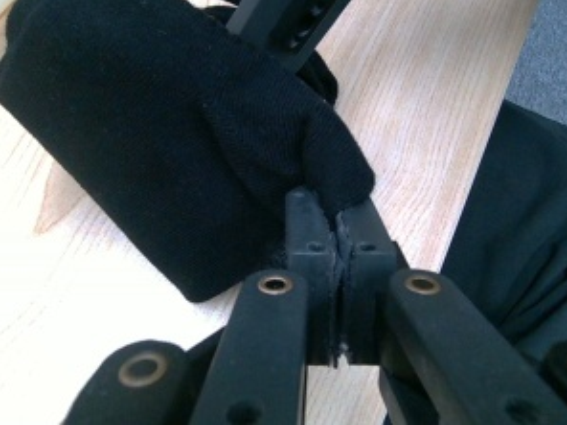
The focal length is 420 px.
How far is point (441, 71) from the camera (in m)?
0.168
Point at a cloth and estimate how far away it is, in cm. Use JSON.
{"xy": [186, 131], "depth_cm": 11.1}
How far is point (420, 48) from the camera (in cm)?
17.2
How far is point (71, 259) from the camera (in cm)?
13.9
